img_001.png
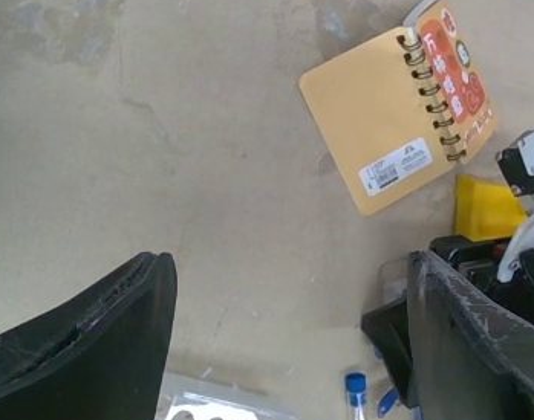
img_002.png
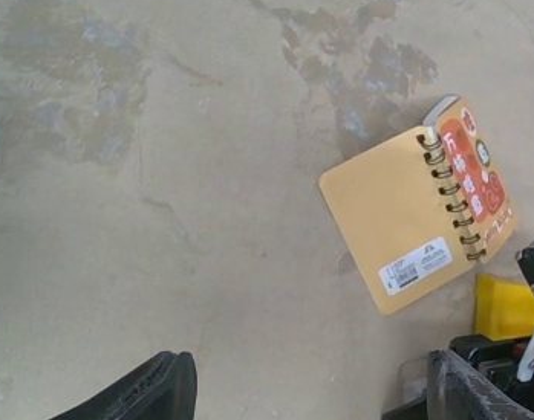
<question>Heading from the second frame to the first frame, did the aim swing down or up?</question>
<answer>down</answer>
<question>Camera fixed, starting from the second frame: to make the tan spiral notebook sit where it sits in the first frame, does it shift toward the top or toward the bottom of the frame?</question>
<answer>toward the top</answer>
